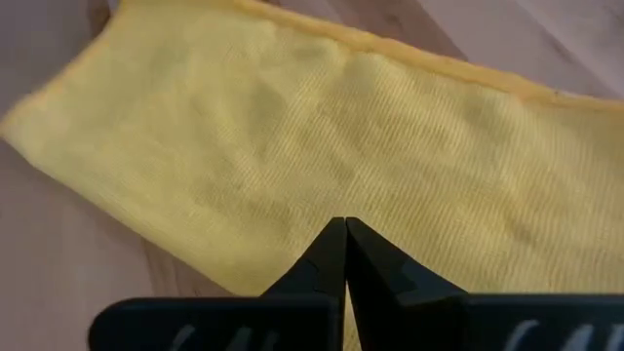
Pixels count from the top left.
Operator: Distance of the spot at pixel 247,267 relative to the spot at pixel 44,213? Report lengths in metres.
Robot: 0.114
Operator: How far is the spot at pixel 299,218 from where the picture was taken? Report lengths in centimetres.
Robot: 14.1
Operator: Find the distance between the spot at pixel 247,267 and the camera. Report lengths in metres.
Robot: 0.135
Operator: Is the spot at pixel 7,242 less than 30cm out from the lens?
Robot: Yes.
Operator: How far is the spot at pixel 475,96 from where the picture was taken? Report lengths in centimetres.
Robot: 15.3
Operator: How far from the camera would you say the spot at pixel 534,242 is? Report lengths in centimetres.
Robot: 12.4
